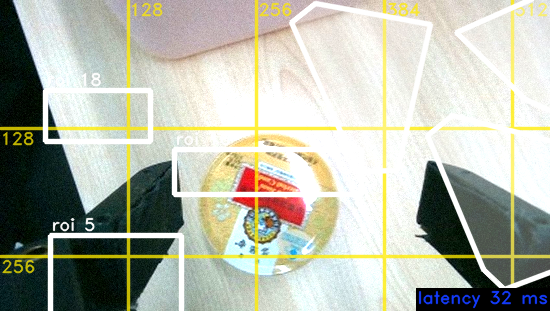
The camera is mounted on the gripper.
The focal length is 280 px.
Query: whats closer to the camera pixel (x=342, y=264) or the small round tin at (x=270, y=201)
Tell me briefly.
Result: The small round tin at (x=270, y=201).
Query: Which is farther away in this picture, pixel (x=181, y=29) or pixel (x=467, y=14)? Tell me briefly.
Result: Pixel (x=467, y=14).
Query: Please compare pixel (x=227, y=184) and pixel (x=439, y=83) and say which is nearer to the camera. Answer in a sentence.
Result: Pixel (x=227, y=184) is closer to the camera.
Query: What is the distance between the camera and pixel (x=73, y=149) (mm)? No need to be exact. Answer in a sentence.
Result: The depth is 156mm.
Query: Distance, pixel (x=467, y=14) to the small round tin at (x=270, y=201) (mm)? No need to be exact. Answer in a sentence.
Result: My estimate is 193mm.
